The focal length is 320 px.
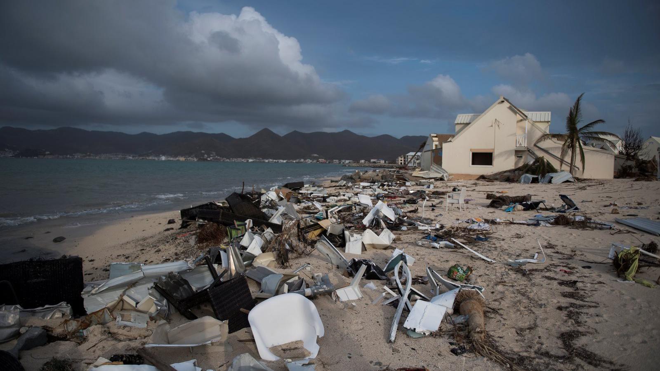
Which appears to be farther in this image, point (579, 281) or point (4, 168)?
point (4, 168)

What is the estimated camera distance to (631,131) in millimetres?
28406

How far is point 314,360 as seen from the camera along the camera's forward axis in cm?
288

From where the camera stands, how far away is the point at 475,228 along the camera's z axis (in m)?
7.54

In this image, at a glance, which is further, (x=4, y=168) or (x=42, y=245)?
(x=4, y=168)

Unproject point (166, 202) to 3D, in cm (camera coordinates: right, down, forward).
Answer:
(-872, 89, 1711)

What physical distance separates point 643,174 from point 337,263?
25.0 metres

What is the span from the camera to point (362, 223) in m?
8.27

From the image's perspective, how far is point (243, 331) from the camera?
3.33 m

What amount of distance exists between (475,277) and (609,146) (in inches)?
1159

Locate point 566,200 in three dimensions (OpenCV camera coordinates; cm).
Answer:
(694, 44, 944)

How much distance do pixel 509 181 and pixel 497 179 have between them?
969mm

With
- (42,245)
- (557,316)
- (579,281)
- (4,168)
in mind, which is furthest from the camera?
(4,168)

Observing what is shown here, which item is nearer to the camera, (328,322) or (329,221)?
(328,322)

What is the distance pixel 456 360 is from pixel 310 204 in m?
9.13

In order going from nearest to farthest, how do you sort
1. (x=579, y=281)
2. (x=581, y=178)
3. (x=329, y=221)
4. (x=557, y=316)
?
(x=557, y=316)
(x=579, y=281)
(x=329, y=221)
(x=581, y=178)

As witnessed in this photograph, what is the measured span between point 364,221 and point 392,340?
4.86 m

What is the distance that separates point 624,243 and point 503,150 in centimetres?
1860

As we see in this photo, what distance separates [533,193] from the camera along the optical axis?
1366 cm

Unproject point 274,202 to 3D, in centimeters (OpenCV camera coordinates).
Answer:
(-184, 57, 1074)

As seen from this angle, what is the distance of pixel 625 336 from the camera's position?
3.02 metres

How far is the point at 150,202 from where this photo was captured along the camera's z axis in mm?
16734

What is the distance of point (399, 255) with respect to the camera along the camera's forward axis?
487 centimetres
